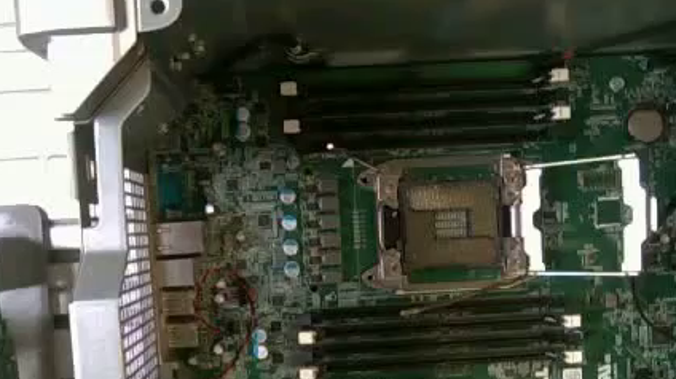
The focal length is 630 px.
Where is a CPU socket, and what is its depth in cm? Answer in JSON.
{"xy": [447, 210], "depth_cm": 35.4}
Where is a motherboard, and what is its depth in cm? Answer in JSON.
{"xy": [426, 247], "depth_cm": 35.5}
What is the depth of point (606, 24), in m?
0.301
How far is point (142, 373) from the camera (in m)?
0.291
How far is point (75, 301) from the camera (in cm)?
20.7
